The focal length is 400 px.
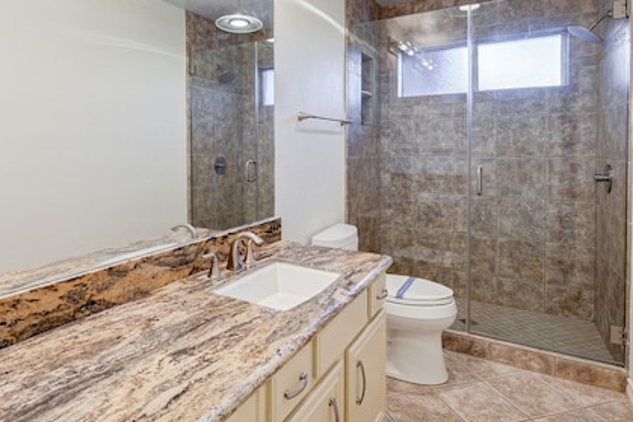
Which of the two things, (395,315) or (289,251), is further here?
(395,315)

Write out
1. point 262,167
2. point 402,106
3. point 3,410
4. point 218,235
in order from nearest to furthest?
point 3,410 < point 218,235 < point 262,167 < point 402,106

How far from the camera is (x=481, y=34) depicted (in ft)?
9.71

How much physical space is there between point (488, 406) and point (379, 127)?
2108mm

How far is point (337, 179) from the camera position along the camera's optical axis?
278cm

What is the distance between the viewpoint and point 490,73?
3.05 metres

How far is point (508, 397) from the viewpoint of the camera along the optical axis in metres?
2.31

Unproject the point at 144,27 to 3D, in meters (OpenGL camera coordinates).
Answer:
(-0.57, 0.60, -1.21)

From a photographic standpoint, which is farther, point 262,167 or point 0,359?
point 262,167

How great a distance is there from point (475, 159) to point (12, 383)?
10.1 ft

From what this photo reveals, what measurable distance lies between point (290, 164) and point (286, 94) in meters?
0.38

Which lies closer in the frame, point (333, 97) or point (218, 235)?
point (218, 235)

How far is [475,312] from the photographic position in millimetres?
3113

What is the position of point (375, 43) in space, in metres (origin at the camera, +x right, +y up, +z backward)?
(0.48, 1.39, -3.23)

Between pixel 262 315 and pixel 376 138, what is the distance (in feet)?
8.27

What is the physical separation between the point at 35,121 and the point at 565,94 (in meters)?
3.24

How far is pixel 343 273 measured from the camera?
1579mm

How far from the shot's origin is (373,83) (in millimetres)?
3294

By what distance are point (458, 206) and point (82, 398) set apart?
3.00m

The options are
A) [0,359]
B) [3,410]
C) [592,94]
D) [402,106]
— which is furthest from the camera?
[402,106]

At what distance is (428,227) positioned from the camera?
3432 millimetres

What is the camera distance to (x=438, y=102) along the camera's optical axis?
323cm

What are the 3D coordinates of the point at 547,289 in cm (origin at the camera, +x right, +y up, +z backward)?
(167, -55, -318)
